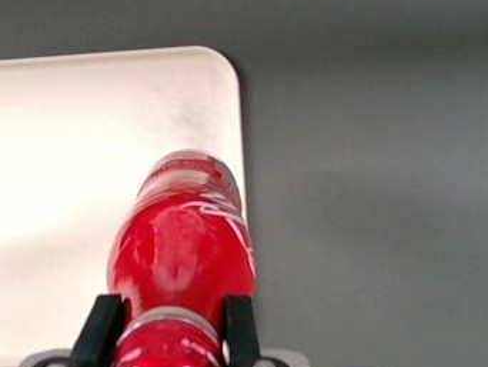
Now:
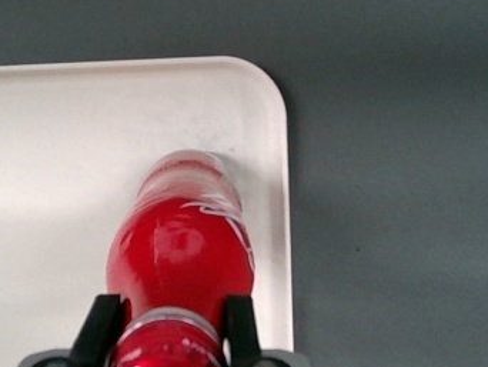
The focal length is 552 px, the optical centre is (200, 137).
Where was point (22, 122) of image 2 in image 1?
[62, 97]
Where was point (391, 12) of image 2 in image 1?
[310, 17]
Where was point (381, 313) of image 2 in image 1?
[307, 221]
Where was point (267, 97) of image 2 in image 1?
[227, 77]
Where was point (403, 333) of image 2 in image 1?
[322, 234]
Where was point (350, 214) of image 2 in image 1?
[284, 155]
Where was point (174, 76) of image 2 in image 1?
[164, 64]
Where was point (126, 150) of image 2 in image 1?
[133, 115]
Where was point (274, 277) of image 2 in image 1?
hidden
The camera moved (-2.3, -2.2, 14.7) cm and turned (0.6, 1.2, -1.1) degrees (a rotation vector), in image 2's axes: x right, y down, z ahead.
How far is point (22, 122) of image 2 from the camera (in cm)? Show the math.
In image 1: (62, 97)
Lens distortion: small
With the camera's turn undone = (62, 97) rotated by (-0.6, -1.2, 1.1) degrees = (51, 100)
Shift in x = 51 - 22 = 29 px
Pixels from centre = 51 - 200 = -149 px
Depth = (focal length * move right - pixels from centre * move ahead) / shift = (552 * (-2.3) - (-149) * 14.7) / 29 = (-1269.6 - (-2190.3)) / 29 = 920.7 / 29 = 31.7 cm
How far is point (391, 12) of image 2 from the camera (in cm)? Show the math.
In image 1: (310, 17)
Lens distortion: small
With the camera's turn undone = (310, 17) rotated by (-0.6, -1.2, 1.1) degrees = (300, 26)
Shift in x = 300 - 391 = -91 px
Pixels from centre = 300 - 200 = 100 px
Depth = (focal length * move right - pixels from centre * move ahead) / shift = (552 * (-2.3) - 100 * 14.7) / (-91) = (-1269.6 - 1470) / (-91) = -2739.6 / (-91) = 30.1 cm
